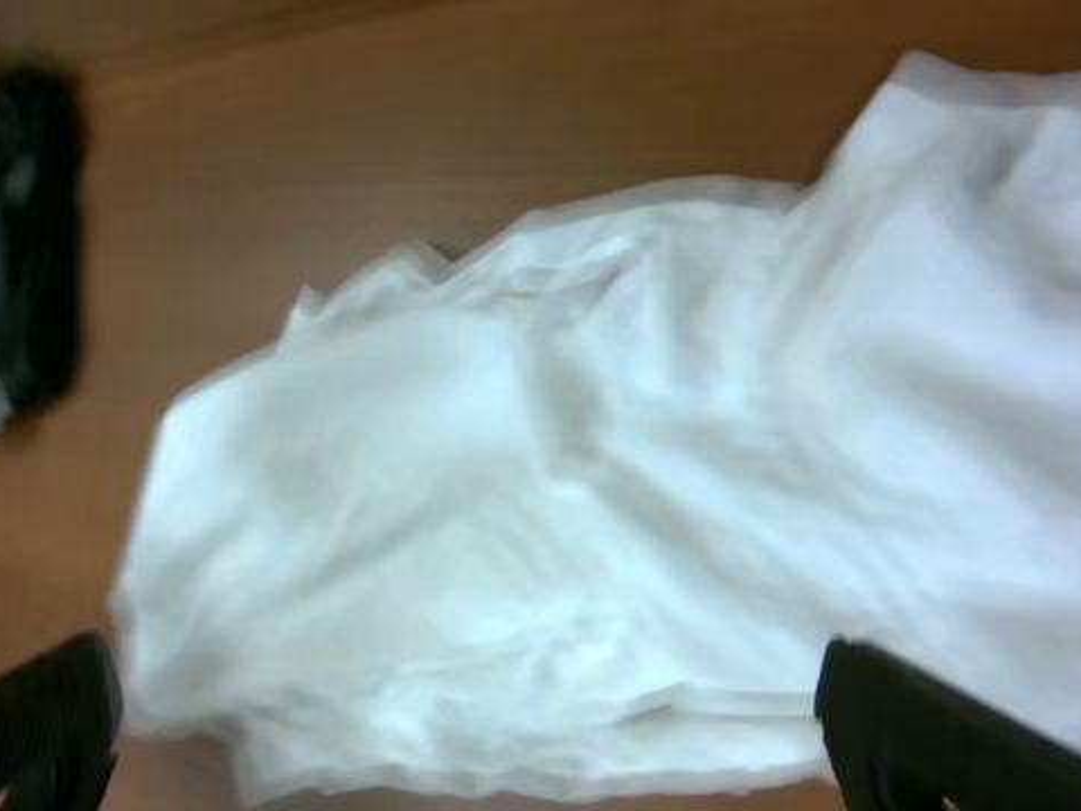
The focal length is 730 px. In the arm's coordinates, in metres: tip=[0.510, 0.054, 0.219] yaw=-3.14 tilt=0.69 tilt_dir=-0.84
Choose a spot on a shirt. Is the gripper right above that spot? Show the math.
Shirt: at (674, 451)
Going straight down, the gripper lands at: (753, 525)
Offset right in the picture ≈ -0.032 m
Offset up in the picture ≈ 0.029 m
Picture right, in the arm's axes = (cos(yaw), sin(yaw)) = (cos(-3.14), sin(-3.14)) = (-1.000, -0.002)
Picture up, in the arm's axes = (-sin(yaw), cos(yaw)) = (0.002, -1.000)
Move = offset right * picture right + offset up * picture up = -0.032 * (-1.000, -0.002) + 0.029 * (0.002, -1.000) = (0.032, -0.029) m
Goal = tip + move = (0.510, 0.054) + (0.032, -0.029) = (0.542, 0.025) m
Length of the move = sqrt(0.032^2 + (-0.029)^2) = 0.043 m
Lined up (within 0.02 m)? 0.043 >= 0.02, so no
